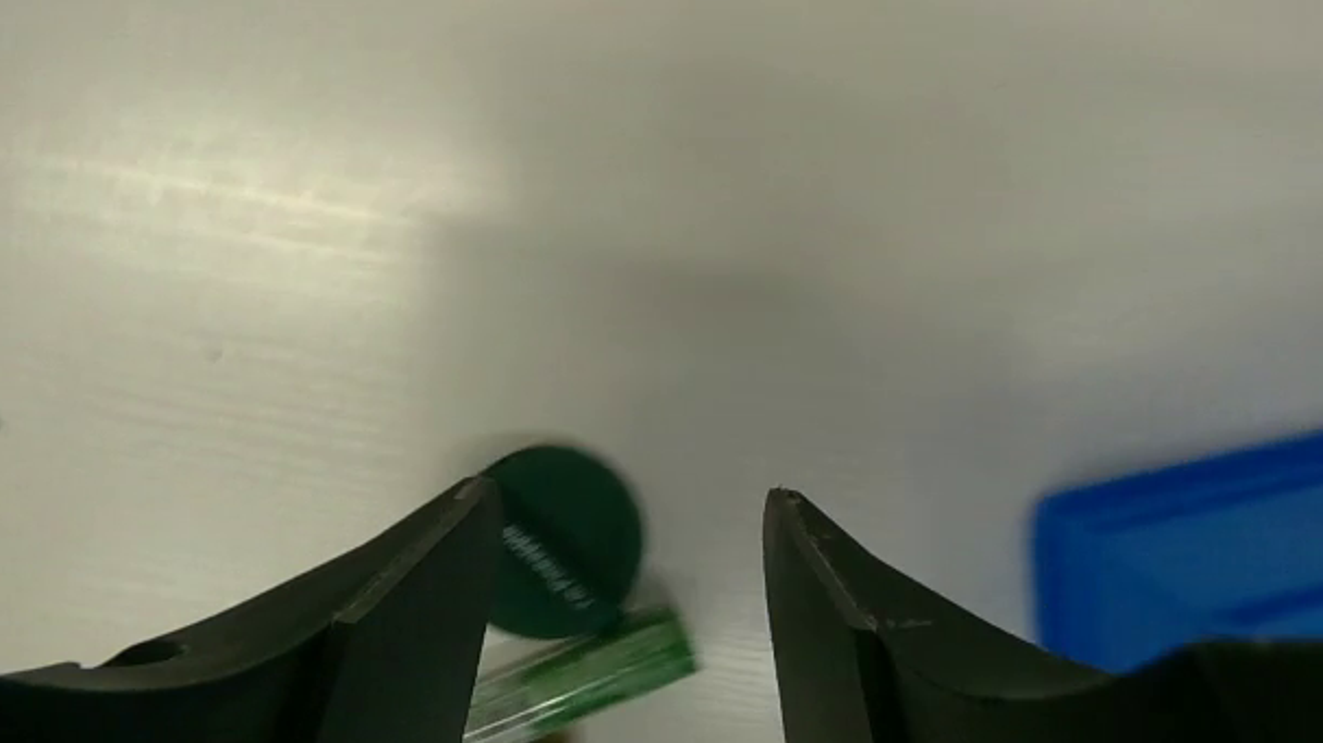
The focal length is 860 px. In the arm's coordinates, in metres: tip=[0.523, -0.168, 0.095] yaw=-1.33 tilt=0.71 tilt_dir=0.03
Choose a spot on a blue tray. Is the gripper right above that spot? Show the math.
Blue tray: at (1234, 545)
Spot straight below the gripper: (590, 419)
Gap right in the picture ≈ 0.146 m
Gap up in the picture ≈ -0.026 m
Picture right, in the arm's axes = (cos(yaw), sin(yaw)) = (cos(-1.33), sin(-1.33)) = (0.238, -0.971)
Picture up, in the arm's axes = (-sin(yaw), cos(yaw)) = (0.971, 0.238)
Move = gap right · picture right + gap up · picture up = 0.146 · (0.238, -0.971) + (-0.026) · (0.971, 0.238) = (0.010, -0.148) m
Target = tip + move = (0.523, -0.168) + (0.010, -0.148) = (0.533, -0.316) m
Distance to move = √(0.010² + (-0.148)²) = 0.148 m
Lined up (within 0.02 m)? 0.148 ≥ 0.02, so no
